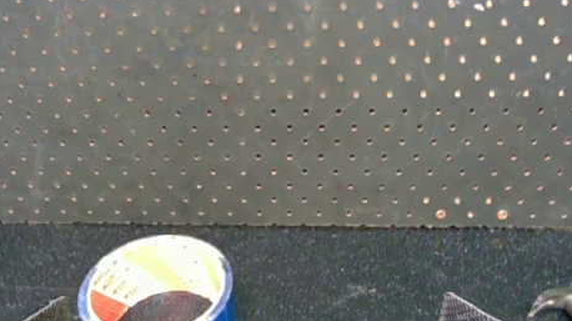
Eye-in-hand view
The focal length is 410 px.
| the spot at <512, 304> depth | 29.2 cm. |
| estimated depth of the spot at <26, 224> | 36.4 cm. |
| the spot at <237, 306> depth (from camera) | 28.5 cm. |
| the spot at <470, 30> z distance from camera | 31.3 cm. |
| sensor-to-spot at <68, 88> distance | 32.6 cm. |
